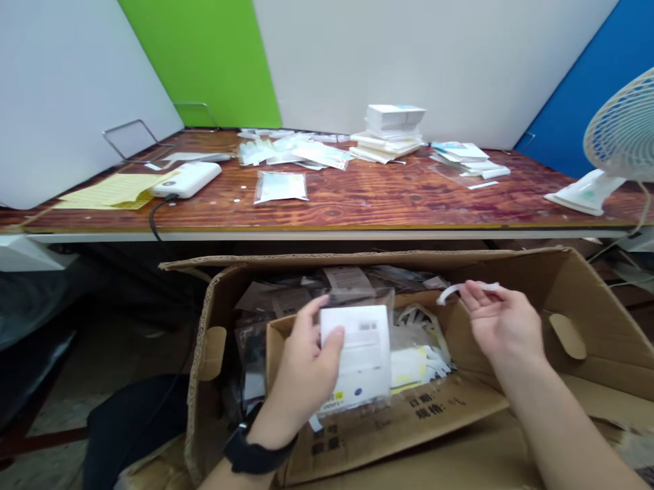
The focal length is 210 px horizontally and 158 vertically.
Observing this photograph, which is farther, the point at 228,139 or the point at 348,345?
the point at 228,139

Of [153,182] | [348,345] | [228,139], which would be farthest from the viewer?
[228,139]

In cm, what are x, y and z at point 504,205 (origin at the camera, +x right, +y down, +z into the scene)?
(38.4, -11.4, 41.0)

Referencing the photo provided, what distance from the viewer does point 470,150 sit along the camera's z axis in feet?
1.82

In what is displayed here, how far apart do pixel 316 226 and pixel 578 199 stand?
562 millimetres

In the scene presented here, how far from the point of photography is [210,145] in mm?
663

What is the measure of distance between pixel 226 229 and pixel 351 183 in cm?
28.9

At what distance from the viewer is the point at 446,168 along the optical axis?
1.821 ft

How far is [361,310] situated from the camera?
26.6cm

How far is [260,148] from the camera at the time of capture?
1.941ft

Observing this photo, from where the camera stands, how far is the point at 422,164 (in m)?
0.57

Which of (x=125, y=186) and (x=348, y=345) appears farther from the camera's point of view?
(x=125, y=186)

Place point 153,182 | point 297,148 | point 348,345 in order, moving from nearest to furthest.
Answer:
point 348,345 < point 153,182 < point 297,148

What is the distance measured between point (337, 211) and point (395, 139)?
1.262ft

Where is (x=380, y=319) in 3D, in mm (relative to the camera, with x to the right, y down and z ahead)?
(70, 126, 266)

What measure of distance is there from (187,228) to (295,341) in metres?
0.30

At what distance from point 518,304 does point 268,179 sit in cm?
51.1

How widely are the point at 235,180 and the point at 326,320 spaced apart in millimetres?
438

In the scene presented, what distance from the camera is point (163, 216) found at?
40.9 cm

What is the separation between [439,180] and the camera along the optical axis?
497mm

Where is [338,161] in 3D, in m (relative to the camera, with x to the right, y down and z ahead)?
(0.032, -0.287, 0.552)

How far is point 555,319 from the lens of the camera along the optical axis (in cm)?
32.3
